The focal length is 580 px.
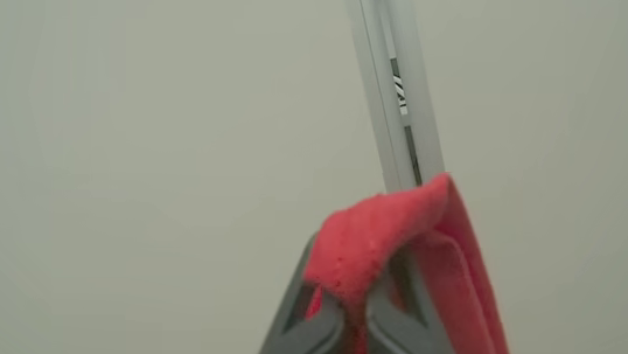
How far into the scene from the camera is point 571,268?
2.030 feet

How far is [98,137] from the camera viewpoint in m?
0.821

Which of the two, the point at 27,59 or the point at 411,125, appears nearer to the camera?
the point at 411,125

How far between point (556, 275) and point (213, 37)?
19.90 inches

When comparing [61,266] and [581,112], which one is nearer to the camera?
[581,112]

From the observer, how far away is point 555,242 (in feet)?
2.050

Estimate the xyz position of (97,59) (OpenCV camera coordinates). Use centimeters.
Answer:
(-29.4, -16.1, 80.7)

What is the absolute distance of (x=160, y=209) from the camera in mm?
798

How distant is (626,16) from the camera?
22.78 inches

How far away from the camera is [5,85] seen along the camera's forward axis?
0.862m

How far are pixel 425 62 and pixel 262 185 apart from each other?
10.05 inches

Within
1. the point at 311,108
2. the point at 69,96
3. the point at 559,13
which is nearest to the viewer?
the point at 559,13

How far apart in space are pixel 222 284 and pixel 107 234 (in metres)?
0.188

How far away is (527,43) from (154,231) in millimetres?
535

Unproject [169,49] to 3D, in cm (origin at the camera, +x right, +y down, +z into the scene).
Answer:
(-18.7, -16.6, 76.8)

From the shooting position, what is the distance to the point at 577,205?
61.3 cm

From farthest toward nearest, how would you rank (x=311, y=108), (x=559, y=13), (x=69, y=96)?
(x=69, y=96) > (x=311, y=108) > (x=559, y=13)

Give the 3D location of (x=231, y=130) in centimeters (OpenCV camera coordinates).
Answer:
(-10.5, -6.0, 75.1)

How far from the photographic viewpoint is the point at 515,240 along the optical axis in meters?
0.642

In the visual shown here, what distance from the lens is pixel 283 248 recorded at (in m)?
0.740

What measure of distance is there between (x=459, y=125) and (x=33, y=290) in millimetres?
671

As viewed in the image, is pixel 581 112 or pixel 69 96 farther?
pixel 69 96

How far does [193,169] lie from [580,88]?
486 millimetres
